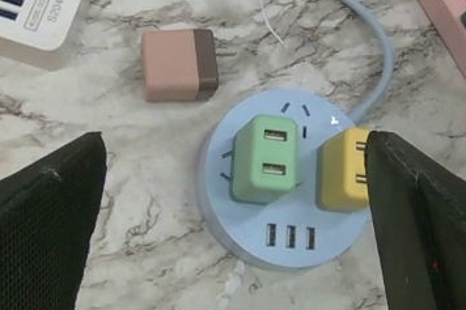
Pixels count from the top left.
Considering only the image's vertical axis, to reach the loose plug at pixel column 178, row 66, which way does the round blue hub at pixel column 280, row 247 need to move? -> Up
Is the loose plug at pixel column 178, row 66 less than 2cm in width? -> No
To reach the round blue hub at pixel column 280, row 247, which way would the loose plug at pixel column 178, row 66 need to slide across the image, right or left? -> Right
